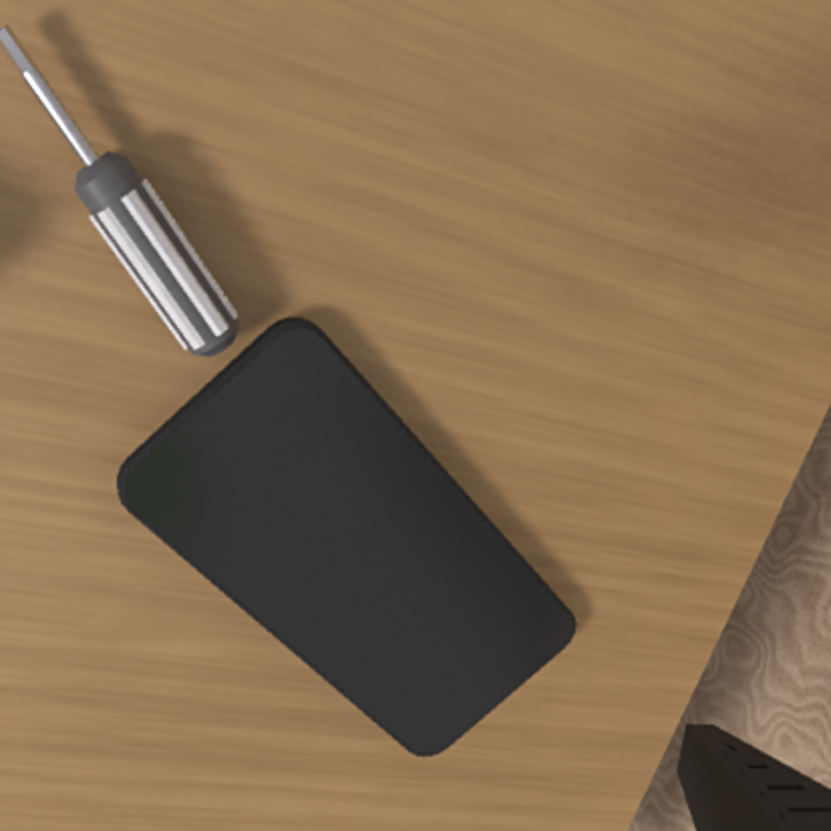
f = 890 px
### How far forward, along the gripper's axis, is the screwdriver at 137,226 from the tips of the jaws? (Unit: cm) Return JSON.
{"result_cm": 12.5}

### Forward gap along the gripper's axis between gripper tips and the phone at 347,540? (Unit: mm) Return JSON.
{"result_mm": 146}

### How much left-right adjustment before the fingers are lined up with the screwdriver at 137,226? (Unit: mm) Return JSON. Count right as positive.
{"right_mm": -51}

